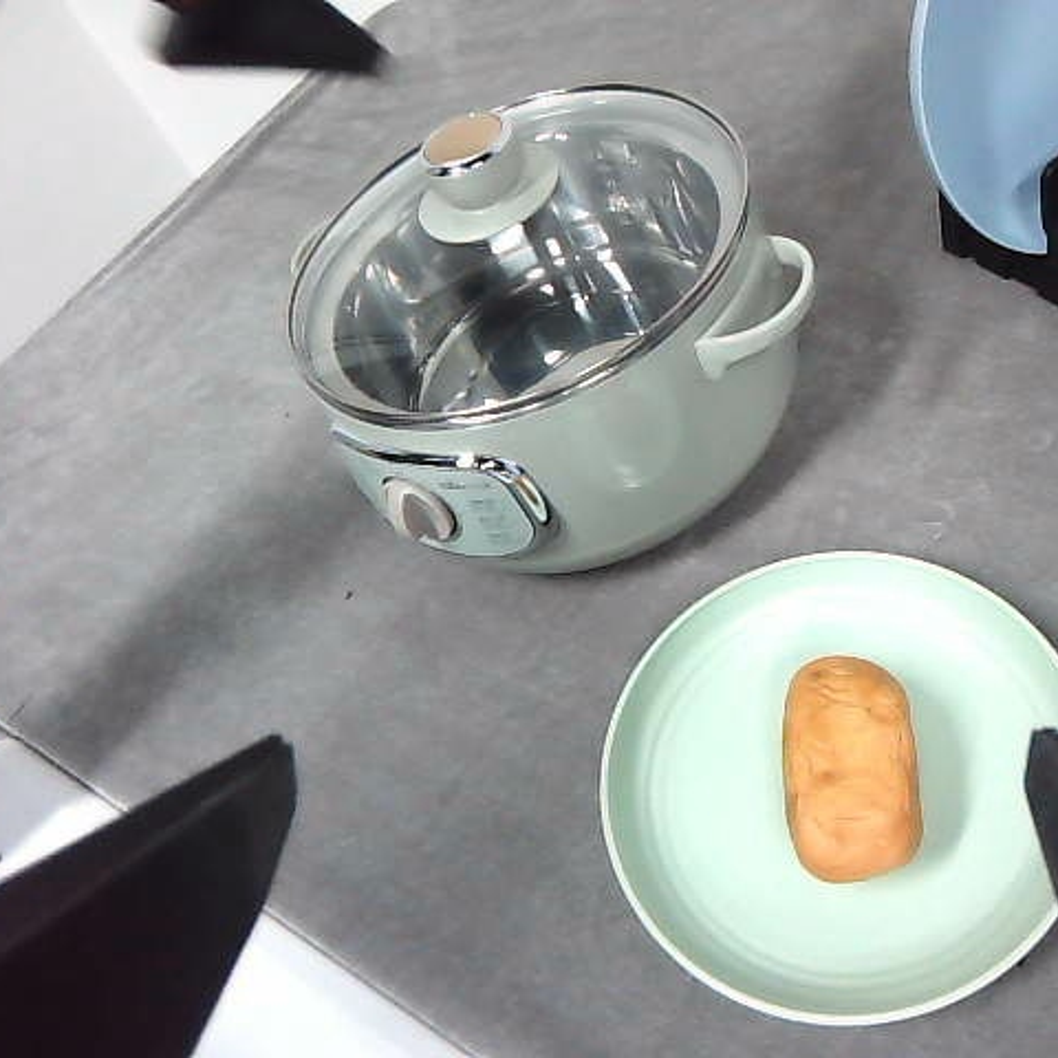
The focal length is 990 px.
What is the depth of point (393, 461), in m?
0.454
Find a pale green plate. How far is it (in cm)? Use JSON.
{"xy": [893, 946], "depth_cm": 37.6}
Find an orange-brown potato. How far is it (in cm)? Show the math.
Pixel: (849, 739)
Edges: (841, 658), (859, 878)
Size in pixels = √((859 − 841)² + (878 − 658)²) = 221 px
True size ≈ 8.6 cm
Distance from the camera = focal length × true size / size in pixels = 990 × 8.6 / 221 = 38.5 cm
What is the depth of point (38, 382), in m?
0.804
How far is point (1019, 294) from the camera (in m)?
0.562
